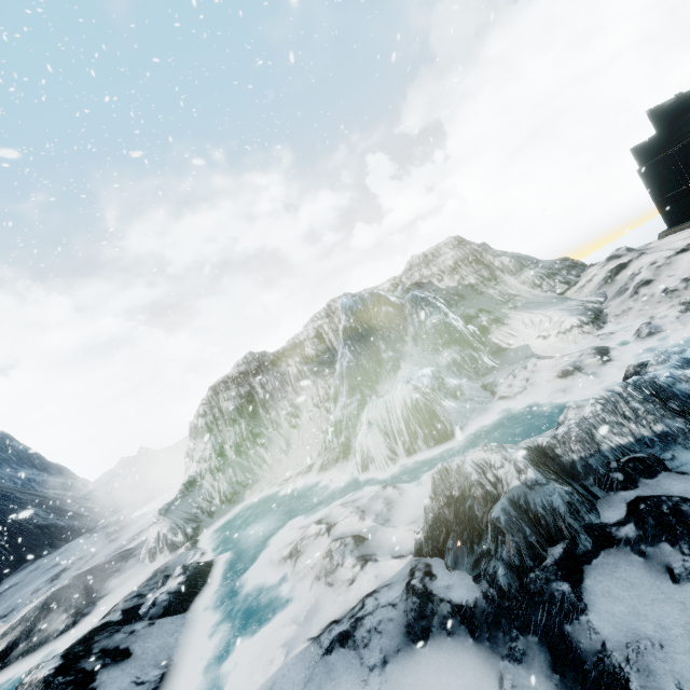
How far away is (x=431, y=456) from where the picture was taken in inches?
325

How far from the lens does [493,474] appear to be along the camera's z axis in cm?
425

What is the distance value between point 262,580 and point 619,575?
6172 millimetres

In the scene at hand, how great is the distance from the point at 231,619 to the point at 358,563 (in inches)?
120

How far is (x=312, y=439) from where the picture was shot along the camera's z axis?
46.1 feet

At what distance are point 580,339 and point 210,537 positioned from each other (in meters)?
12.8

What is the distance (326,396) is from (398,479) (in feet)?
24.4

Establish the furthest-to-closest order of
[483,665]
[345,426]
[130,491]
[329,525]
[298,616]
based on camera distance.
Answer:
[130,491] > [345,426] > [329,525] > [298,616] > [483,665]

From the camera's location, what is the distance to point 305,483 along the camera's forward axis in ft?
36.2

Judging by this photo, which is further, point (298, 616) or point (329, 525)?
point (329, 525)

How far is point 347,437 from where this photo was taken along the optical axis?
11.6 m

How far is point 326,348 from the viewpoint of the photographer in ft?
59.8

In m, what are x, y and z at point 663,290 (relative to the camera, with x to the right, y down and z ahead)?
(8.56, -1.46, 9.27)

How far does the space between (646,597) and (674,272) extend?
33.9 feet

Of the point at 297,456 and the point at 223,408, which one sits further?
the point at 223,408

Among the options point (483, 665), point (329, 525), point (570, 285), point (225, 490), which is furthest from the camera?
point (570, 285)

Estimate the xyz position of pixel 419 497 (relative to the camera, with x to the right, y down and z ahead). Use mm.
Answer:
(1432, 2916, 6594)

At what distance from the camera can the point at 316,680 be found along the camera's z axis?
12.6 feet

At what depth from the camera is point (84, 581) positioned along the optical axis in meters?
11.1

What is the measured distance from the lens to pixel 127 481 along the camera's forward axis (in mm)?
36875

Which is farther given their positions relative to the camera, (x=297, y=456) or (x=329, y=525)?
(x=297, y=456)

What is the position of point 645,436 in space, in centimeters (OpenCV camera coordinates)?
(329, 100, 378)

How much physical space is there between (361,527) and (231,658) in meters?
2.72
